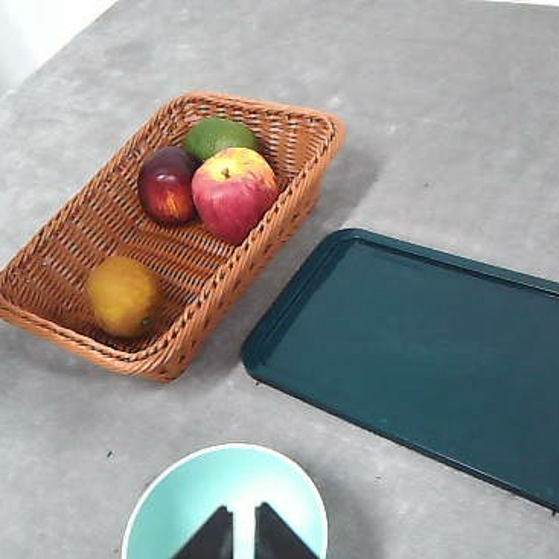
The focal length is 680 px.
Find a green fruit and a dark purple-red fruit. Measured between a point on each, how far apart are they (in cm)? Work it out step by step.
Green fruit: at (221, 137), depth: about 60.7 cm
Dark purple-red fruit: at (165, 183), depth: about 59.4 cm
Gap across the image: about 6.5 cm
Depth gap = 60.7 - 59.4 = 1.3 cm
Straight-line distance = sqrt(gap across the image^2 + depth gap^2) = sqrt(6.5^2 + 1.3^2) = 6.6 cm
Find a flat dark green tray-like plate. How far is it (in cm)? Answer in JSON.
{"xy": [465, 367], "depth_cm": 47.5}
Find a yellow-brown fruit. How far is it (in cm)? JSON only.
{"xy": [124, 294], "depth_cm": 54.5}
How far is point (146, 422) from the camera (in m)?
0.52
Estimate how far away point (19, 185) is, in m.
0.76
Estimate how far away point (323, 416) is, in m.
0.49
